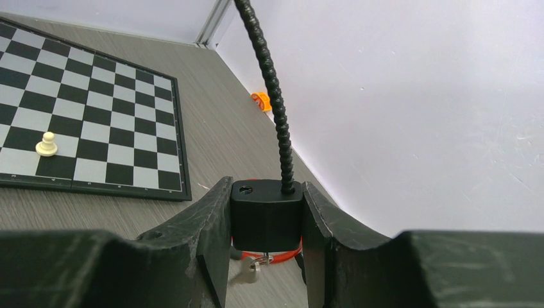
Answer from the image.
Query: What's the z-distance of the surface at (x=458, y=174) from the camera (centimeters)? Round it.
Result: 58 cm
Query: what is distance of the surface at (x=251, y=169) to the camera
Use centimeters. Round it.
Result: 60 cm
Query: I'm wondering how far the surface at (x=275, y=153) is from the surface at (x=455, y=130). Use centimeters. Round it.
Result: 39 cm
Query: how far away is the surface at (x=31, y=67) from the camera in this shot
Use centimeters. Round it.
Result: 41 cm
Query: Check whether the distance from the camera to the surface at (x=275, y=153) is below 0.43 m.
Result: No
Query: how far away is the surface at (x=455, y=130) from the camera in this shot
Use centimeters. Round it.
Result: 57 cm
